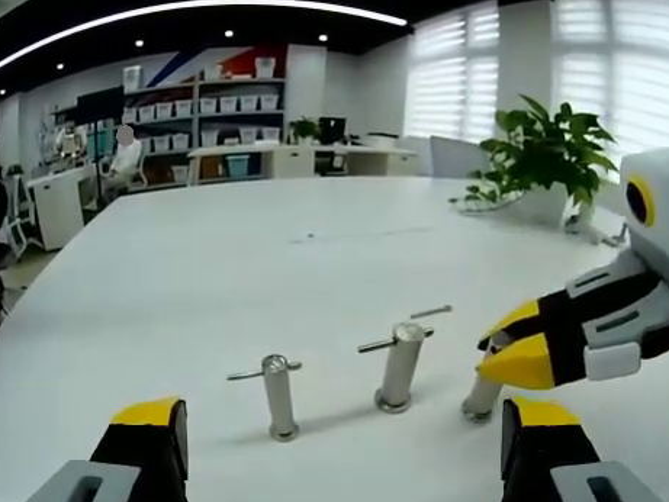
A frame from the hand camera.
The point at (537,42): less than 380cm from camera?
yes
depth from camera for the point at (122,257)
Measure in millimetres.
404mm
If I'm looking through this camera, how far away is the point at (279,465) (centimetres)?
14.7cm
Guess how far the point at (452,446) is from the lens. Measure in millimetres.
159mm
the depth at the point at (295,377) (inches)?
8.6in
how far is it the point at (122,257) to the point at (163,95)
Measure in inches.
200.4in
